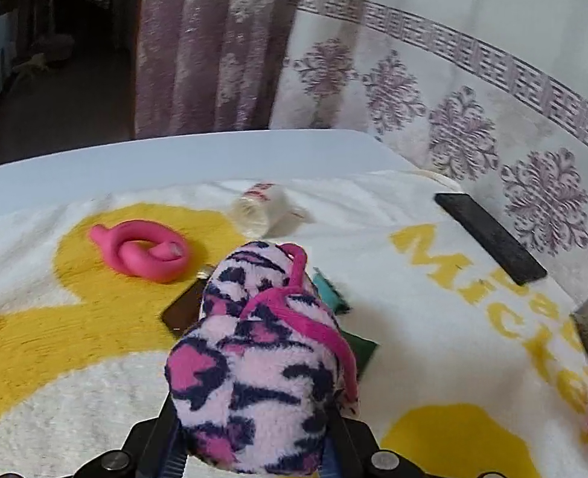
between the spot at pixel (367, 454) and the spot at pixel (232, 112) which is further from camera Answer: spot at pixel (232, 112)
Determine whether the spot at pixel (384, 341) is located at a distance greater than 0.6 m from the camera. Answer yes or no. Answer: No.
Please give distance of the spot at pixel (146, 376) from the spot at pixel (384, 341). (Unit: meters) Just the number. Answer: 0.158
